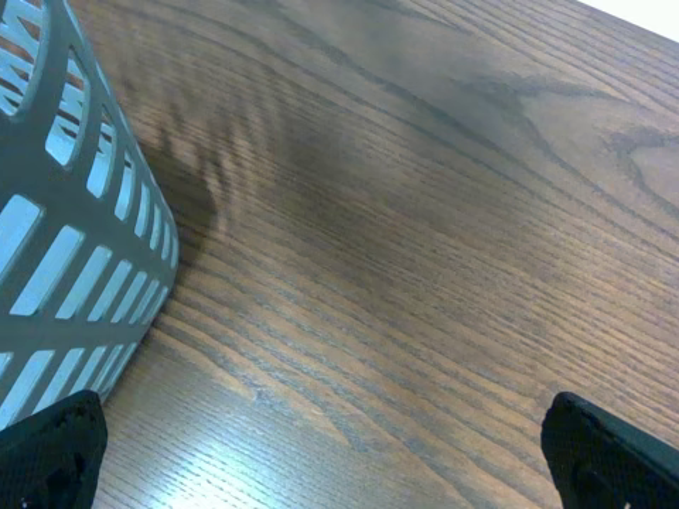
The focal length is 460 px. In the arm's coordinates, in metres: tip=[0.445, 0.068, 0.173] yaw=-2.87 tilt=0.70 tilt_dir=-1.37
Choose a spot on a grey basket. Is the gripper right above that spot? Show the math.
Grey basket: at (23, 238)
Spot straight below the gripper: (303, 388)
Error right in the image ≈ -0.065 m
Error up in the image ≈ 0.037 m
Image right, in the arm's axes = (cos(yaw), sin(yaw)) = (cos(-2.87), sin(-2.87)) = (-0.963, -0.268)
Image up, in the arm's axes = (-sin(yaw), cos(yaw)) = (0.268, -0.963)
Move = error right × image right + error up × image up = -0.065 × (-0.963, -0.268) + 0.037 × (0.268, -0.963) = (0.073, -0.018) m
Target = tip + move = (0.445, 0.068) + (0.073, -0.018) = (0.518, 0.050) m
Length of the move = √(0.073² + (-0.018)²) = 0.075 m
Lined up (within 0.02 m)? 0.075 ≥ 0.02, so no
